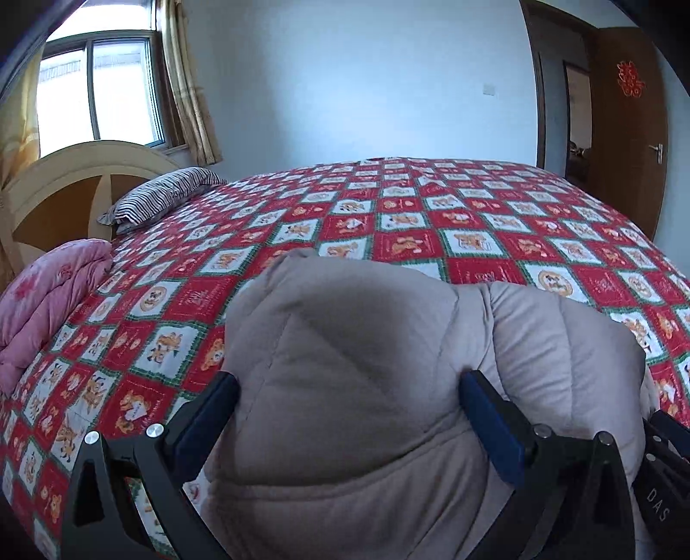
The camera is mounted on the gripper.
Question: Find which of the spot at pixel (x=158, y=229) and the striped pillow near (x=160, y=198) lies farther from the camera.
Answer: striped pillow near (x=160, y=198)

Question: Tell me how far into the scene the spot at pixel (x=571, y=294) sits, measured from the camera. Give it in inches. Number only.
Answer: 9.1

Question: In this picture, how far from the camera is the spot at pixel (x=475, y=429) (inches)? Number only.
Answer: 3.2

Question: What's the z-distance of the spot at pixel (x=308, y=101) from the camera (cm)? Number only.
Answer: 152.0

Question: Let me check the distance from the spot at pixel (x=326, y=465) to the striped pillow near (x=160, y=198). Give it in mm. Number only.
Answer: 1155

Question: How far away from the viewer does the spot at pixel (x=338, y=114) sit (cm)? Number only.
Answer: 157.2

